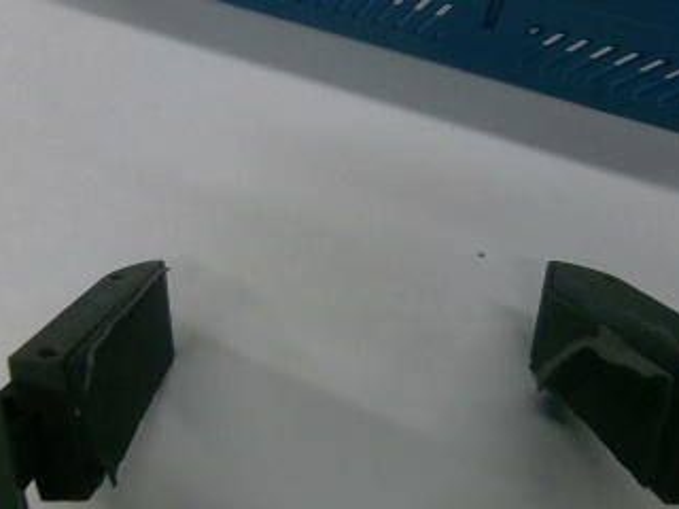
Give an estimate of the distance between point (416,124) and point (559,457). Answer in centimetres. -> Roughly 9.2 cm
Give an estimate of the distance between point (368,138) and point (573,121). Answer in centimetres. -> Roughly 6.2 cm
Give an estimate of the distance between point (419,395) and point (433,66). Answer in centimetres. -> Roughly 10.3 cm
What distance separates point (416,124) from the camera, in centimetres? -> Roughly 13.8 cm
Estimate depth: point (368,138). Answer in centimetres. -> Roughly 13.4 cm
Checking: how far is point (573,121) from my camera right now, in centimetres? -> Roughly 14.1 cm
